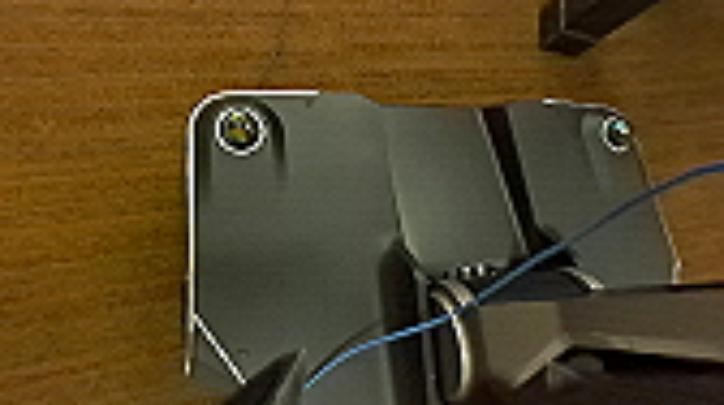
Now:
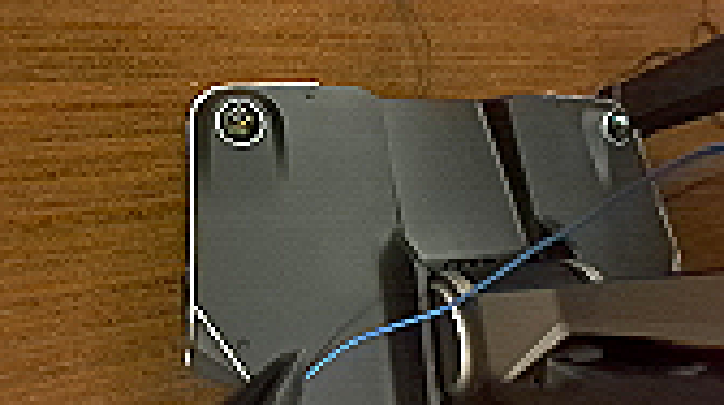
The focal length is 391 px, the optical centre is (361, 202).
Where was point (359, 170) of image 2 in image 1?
[359, 178]
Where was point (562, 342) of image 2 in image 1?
[562, 355]
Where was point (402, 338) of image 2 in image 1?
[402, 347]
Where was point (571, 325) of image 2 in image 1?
[571, 338]
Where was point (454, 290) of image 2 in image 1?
[454, 300]
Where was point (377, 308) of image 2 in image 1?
[376, 317]
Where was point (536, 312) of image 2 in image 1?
[535, 322]
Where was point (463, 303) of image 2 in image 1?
[463, 313]
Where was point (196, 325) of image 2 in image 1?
[195, 334]
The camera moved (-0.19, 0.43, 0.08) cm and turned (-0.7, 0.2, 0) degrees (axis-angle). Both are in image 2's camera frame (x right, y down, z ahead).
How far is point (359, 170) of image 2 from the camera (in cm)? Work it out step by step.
Same point in image 1: (359, 178)
Lens distortion: small
With the camera's turn undone = (359, 178) rotated by (0.7, -0.2, 0) degrees = (358, 173)
Disparity in y = 173 - 170 = 3 px, too small to triangulate
Estimated depth ~ 46.1 cm
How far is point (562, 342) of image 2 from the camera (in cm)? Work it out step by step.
Same point in image 1: (562, 355)
Lens distortion: small
With the camera's turn undone = (562, 355) rotated by (0.7, -0.2, 0) degrees = (559, 349)
Disparity in y = 349 - 342 = 7 px, too small to triangulate
Estimated depth ~ 28.7 cm
